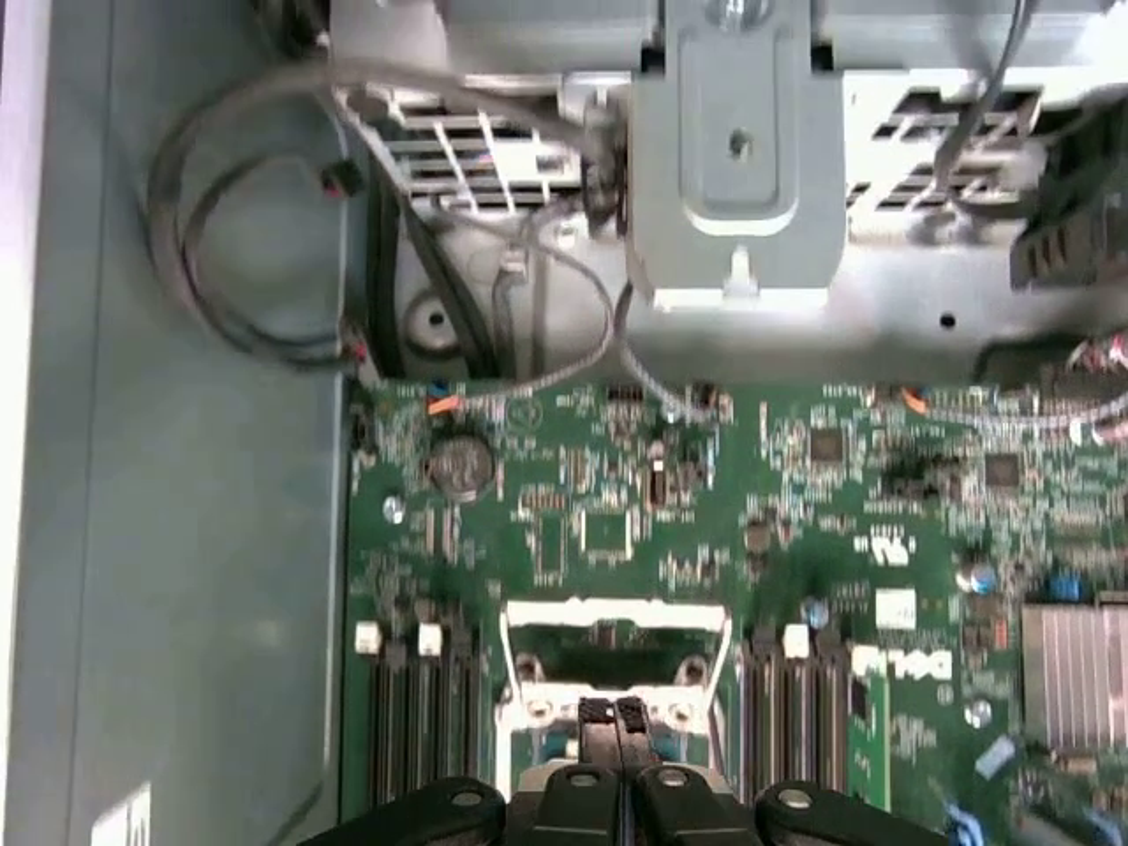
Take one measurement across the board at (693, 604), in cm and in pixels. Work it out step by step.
True size ≈ 22.6 cm
Endpoints: (346, 592), (1020, 617)
Apparent size = sqrt((1020 - 346)^2 + (617 - 592)^2) = 674 px
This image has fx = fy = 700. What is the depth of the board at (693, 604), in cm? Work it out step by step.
Distance = focal length * true size / apparent size = 700 * 22.6 / 674 = 23.5 cm
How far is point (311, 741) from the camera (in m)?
0.218
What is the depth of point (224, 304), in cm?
15.7
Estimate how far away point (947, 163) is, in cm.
17.7
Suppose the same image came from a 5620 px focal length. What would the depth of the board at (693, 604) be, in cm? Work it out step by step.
Distance = focal length * true size / apparent size = 5620 * 22.6 / 674 = 188.4 cm
